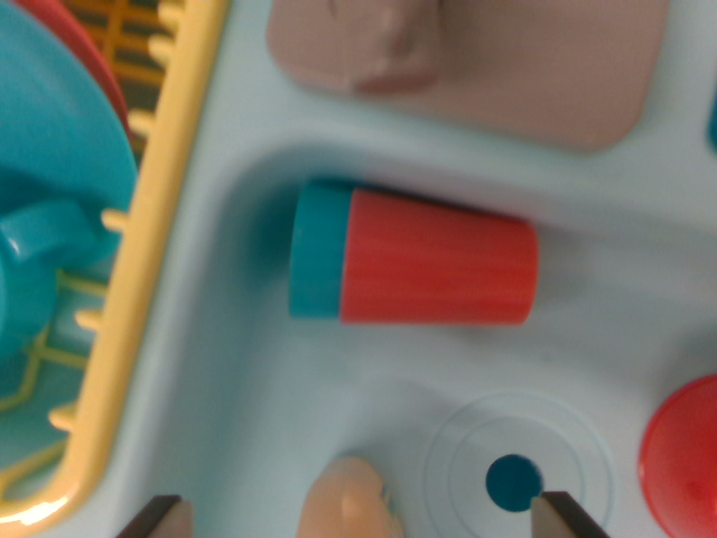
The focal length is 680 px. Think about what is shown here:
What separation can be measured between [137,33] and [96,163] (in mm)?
46

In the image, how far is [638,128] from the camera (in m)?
0.157

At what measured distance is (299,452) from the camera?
0.742 feet

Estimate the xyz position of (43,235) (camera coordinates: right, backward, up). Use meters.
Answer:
(-0.088, -0.190, 0.011)

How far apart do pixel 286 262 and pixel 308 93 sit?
0.068m

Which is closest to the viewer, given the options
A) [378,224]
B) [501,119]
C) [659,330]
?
[501,119]

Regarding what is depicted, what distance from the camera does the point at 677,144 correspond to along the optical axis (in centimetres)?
15.7

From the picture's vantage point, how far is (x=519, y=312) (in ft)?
0.640

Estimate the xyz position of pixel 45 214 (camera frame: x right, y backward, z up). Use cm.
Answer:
(-8.7, -19.1, 1.7)

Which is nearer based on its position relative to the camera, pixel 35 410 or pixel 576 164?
pixel 576 164

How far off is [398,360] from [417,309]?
3.5cm

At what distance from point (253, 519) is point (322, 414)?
41 millimetres

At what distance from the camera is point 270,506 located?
22.7cm

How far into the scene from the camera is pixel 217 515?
0.731 feet

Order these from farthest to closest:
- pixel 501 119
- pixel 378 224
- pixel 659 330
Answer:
pixel 659 330
pixel 378 224
pixel 501 119

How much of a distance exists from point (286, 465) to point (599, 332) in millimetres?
110

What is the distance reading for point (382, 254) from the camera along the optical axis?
187 millimetres

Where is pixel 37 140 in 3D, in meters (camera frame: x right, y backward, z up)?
(-0.093, -0.199, 0.039)

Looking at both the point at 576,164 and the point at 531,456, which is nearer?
the point at 576,164

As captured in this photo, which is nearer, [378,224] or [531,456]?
[378,224]

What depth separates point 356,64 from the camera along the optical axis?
0.383 feet

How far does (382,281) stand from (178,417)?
6.5 centimetres

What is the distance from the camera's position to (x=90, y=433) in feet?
0.528
